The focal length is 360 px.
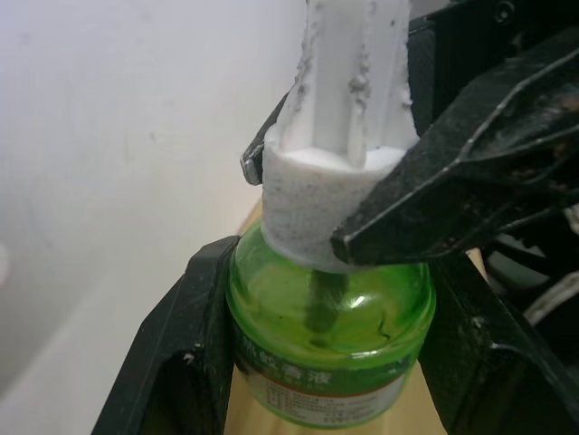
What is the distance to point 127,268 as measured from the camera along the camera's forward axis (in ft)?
0.862

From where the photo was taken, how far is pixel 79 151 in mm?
208

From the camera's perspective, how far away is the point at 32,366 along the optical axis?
19.6 cm

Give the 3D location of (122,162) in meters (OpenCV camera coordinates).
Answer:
(-0.111, -0.035, 0.245)

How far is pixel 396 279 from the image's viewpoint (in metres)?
0.065

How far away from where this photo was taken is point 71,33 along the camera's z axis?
7.62 inches

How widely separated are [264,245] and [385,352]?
2.9 centimetres

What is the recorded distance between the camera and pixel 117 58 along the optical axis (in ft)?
0.745

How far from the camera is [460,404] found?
0.061 metres

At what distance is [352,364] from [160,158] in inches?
10.23

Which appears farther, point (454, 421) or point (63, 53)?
point (63, 53)

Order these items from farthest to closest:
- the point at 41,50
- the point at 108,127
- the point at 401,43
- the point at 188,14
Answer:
the point at 188,14 > the point at 108,127 > the point at 41,50 > the point at 401,43

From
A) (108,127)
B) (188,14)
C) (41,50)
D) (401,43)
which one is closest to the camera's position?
(401,43)

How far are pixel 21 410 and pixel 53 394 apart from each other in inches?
0.78

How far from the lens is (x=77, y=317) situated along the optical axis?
0.223m

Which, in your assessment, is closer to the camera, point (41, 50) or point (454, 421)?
point (454, 421)

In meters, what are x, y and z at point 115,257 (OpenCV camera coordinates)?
(-0.119, 0.031, 0.250)

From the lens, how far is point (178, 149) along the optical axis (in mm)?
307

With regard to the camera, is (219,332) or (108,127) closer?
(219,332)

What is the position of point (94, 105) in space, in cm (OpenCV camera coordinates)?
(-11.5, -6.5, 21.5)

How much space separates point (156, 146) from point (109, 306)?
123 mm

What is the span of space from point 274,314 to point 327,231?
1.8 centimetres

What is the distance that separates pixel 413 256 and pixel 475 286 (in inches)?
0.66
